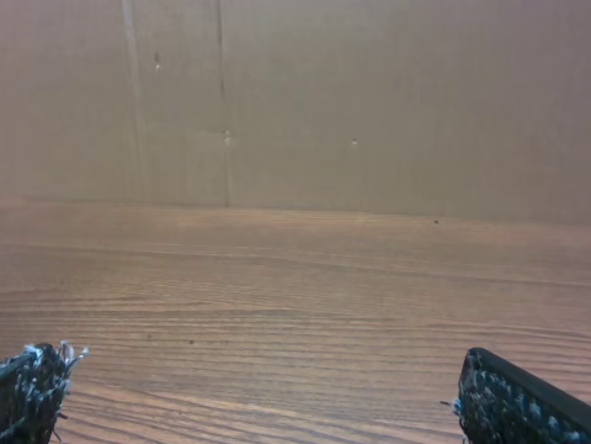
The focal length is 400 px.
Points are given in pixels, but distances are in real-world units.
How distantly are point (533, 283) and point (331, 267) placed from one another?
22.3 centimetres

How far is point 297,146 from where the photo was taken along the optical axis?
603mm

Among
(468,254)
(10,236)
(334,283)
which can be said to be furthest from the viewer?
(10,236)

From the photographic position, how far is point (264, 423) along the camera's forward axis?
29.2 cm

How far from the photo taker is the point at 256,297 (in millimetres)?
429

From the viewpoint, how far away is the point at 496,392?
3.32 inches

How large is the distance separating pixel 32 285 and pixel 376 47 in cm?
52.3

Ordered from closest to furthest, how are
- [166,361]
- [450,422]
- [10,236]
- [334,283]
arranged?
1. [450,422]
2. [166,361]
3. [334,283]
4. [10,236]

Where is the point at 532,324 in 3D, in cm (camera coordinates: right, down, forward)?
(22.5, 9.8, 39.6)

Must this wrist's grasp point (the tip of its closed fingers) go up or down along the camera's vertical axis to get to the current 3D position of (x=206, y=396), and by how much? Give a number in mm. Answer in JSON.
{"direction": "down", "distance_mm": 104}

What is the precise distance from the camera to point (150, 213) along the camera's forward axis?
0.62 meters

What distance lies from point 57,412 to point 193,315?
0.32 meters

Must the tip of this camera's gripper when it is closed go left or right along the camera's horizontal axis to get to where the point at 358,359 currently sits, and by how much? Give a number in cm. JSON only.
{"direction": "right", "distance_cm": 6.1}

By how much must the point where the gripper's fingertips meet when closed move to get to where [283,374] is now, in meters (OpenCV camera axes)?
(-0.003, 0.093, 0.239)

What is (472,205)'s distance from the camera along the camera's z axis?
0.61 meters

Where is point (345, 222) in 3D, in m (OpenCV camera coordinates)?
(0.072, 0.001, 0.598)

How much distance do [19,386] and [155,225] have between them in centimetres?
54.2

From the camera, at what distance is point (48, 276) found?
45.8 centimetres

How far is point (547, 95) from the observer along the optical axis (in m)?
0.54

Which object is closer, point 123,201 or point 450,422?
point 450,422

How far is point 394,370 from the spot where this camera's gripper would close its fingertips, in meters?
0.28

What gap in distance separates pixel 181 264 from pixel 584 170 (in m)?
0.56

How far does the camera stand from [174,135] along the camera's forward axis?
616 millimetres

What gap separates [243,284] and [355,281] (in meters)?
0.13

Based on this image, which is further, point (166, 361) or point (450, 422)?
point (166, 361)

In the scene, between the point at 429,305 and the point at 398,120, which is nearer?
the point at 429,305

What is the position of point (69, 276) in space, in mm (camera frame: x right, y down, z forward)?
(-270, 66, 459)
